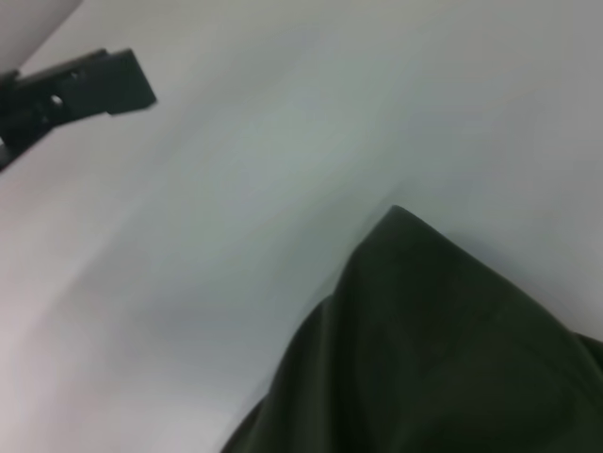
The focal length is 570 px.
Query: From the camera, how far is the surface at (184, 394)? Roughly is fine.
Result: Approx. 37 centimetres.
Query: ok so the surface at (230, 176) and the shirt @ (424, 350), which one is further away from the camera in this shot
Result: The surface at (230, 176).
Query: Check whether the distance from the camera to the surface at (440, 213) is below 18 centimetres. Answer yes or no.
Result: No.
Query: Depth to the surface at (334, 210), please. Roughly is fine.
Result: Approx. 39 centimetres.
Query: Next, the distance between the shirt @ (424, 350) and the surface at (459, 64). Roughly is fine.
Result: Approx. 23 centimetres.
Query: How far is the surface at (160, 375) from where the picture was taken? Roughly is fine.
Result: Approx. 38 centimetres.
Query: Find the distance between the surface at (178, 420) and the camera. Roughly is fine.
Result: Approx. 36 centimetres.
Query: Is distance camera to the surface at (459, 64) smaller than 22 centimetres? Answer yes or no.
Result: No.
